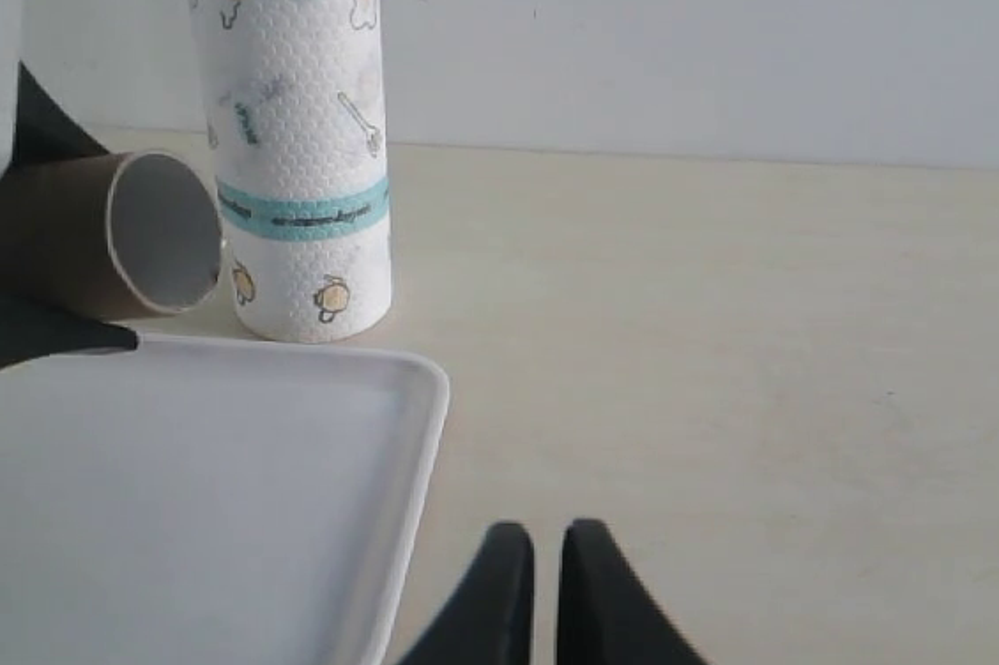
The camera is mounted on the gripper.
In a list sorted by increasing x-coordinate, would an object exactly at the image centre come after or before the white tray @ 207,501?
after
To keep clear of the printed paper towel roll, which way should the gripper head, left or right, from the camera's view?
right
To line up the gripper with the printed paper towel roll, which way, right or left, should the gripper be moved in the camera's view?
left
